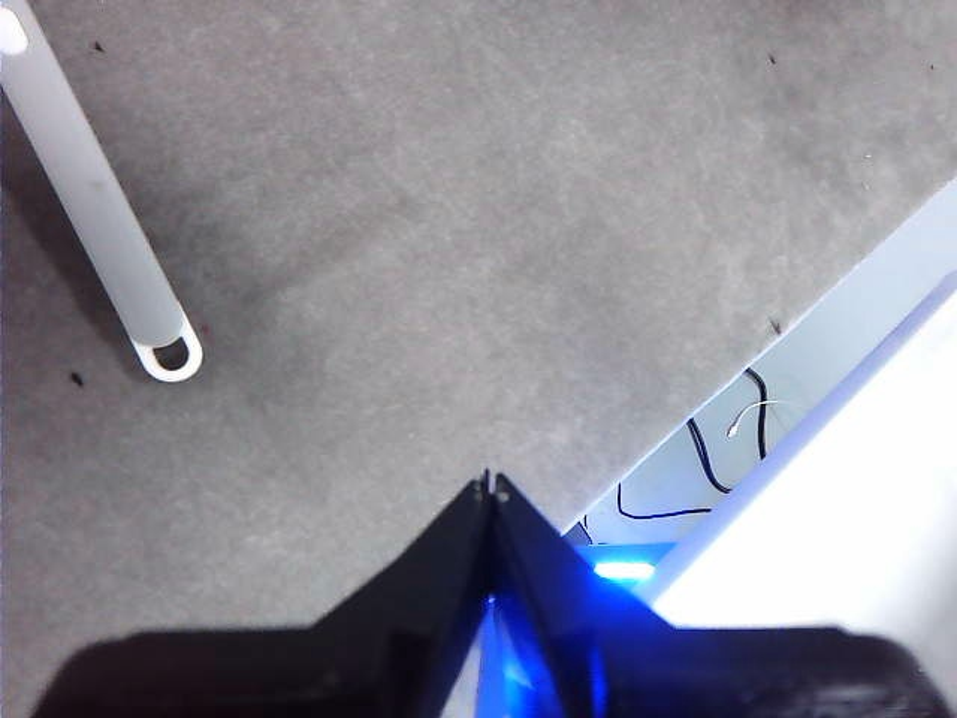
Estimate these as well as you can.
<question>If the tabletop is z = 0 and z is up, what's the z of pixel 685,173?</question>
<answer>approximately 0 mm</answer>
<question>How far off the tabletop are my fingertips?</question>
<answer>approximately 134 mm</answer>
